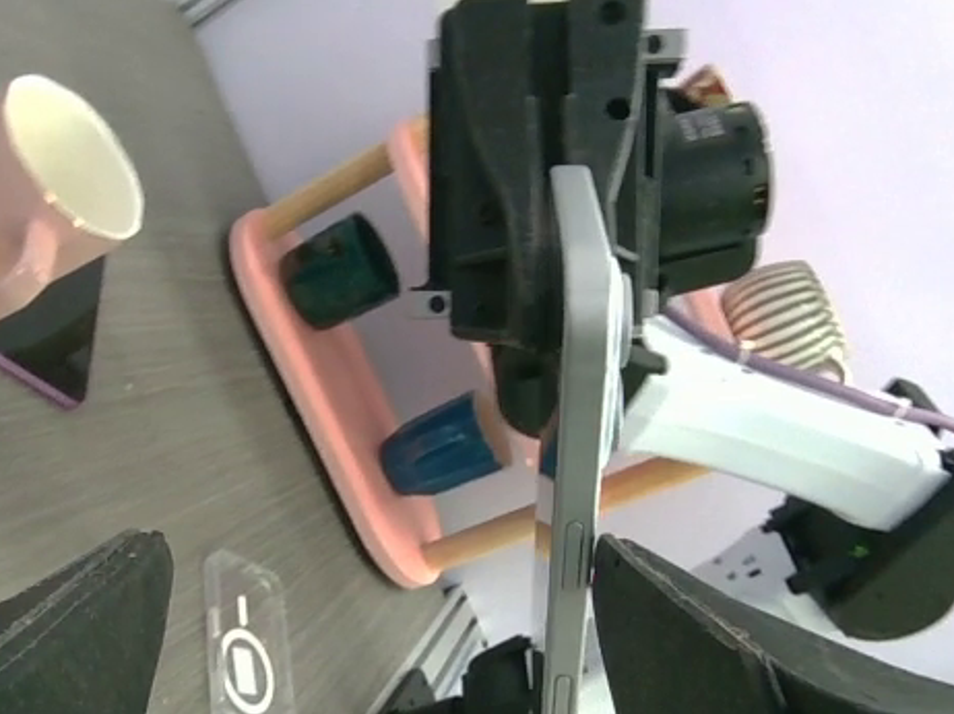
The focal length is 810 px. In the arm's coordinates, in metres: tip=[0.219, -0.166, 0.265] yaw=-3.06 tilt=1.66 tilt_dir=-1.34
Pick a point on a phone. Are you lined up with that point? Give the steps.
Phone: at (38, 343)
Where the gripper would land if it went straight down: (378, 545)
Error right in the image ≈ 0.017 m (as if seen from straight overhead; perspective puts the point's pixel left of the landing spot)
Error up in the image ≈ 0.286 m
Image right, in the arm's axes = (cos(yaw), sin(yaw)) = (cos(-3.06), sin(-3.06)) = (-0.997, -0.082)
Image up, in the arm's axes = (-sin(yaw), cos(yaw)) = (0.082, -0.997)
Move = error right × image right + error up × image up = 0.017 × (-0.997, -0.082) + 0.286 × (0.082, -0.997) = (0.007, -0.287) m
Target = tip + move = (0.219, -0.166) + (0.007, -0.287) = (0.226, -0.453) m
Length of the move = √(0.007² + (-0.287)²) = 0.287 m
Lined up (within 0.02 m)? 0.287 ≥ 0.02, so no
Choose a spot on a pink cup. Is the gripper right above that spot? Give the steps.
Pink cup: at (29, 192)
Where the gripper would land if it went straight down: (378, 545)
Error right in the image ≈ -0.054 m
Error up in the image ≈ 0.231 m
Image right, in the arm's axes = (cos(yaw), sin(yaw)) = (cos(-3.06), sin(-3.06)) = (-0.997, -0.082)
Image up, in the arm's axes = (-sin(yaw), cos(yaw)) = (0.082, -0.997)
Move = error right × image right + error up × image up = -0.054 × (-0.997, -0.082) + 0.231 × (0.082, -0.997) = (0.073, -0.226) m
Target = tip + move = (0.219, -0.166) + (0.073, -0.226) = (0.292, -0.392) m
Length of the move = √(0.073² + (-0.226)²) = 0.237 m
Lined up (within 0.02 m)? 0.237 ≥ 0.02, so no
